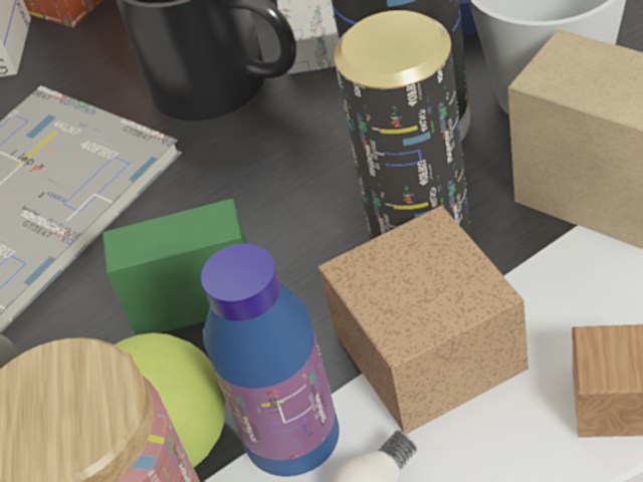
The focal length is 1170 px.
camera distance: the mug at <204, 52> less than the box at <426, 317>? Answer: no
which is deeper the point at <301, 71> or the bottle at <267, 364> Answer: the point at <301, 71>
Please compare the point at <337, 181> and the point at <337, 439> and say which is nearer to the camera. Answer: the point at <337, 439>
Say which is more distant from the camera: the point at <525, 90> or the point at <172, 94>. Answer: the point at <172, 94>
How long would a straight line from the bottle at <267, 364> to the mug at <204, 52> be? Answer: 10 in
